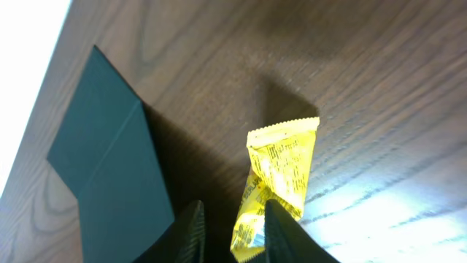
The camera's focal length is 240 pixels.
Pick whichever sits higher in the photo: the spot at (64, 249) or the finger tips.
The finger tips are higher in the photo.
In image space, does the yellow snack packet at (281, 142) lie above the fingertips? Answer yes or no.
Yes.
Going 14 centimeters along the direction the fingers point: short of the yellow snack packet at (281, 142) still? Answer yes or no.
No
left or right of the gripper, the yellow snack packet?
Right, I think.
